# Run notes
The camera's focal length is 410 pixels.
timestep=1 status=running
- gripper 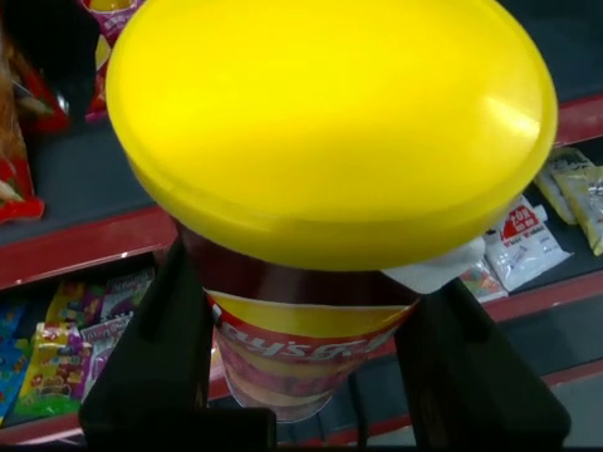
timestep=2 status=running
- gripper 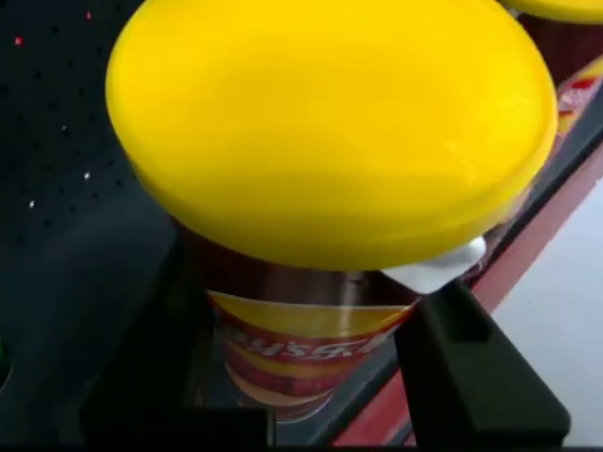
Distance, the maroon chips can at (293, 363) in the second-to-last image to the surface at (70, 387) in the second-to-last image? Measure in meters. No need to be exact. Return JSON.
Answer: {"value_m": 0.74}
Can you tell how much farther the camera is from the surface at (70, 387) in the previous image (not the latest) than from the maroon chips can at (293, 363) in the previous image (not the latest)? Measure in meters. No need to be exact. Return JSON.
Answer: {"value_m": 0.57}
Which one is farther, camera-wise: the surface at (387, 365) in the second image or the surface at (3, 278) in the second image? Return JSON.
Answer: {"value": "surface at (3, 278) in the second image"}
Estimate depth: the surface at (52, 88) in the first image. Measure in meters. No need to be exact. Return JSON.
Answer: {"value_m": 0.47}
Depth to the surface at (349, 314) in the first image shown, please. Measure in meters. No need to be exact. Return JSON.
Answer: {"value_m": 0.07}
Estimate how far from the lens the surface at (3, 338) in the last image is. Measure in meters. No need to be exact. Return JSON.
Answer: {"value_m": 0.29}
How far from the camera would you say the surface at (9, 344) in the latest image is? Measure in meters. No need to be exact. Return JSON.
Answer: {"value_m": 0.29}
